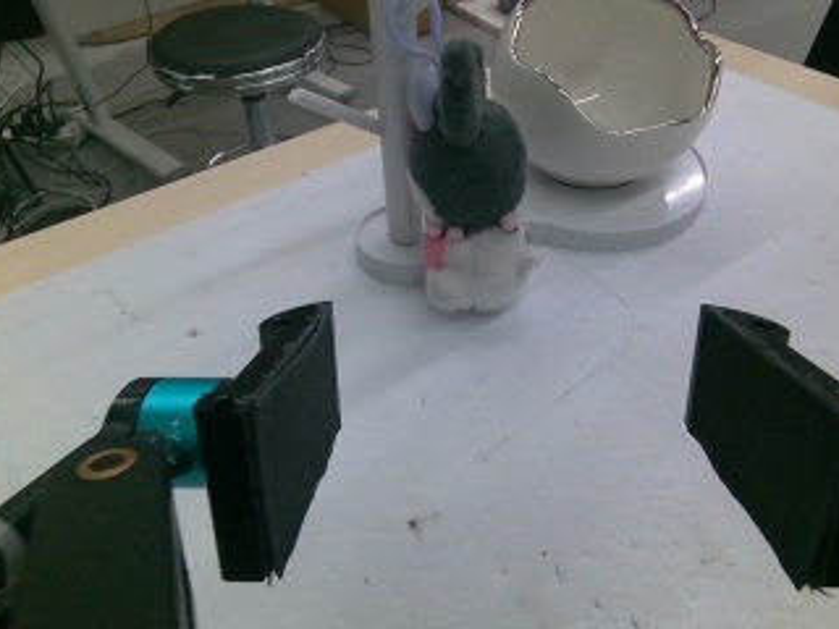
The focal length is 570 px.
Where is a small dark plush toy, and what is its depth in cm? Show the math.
Position in the image: (468, 163)
Edges: (452, 44), (489, 308)
Span in pixels = √((489 − 452)² + (308 − 44)²) = 267 px
Actual span ≈ 12.4 cm
Depth = focal length × actual span / span in pixels = 570 × 12.4 / 267 = 26.5 cm
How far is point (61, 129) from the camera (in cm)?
158.5
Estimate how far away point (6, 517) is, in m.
0.06
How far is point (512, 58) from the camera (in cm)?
31.7
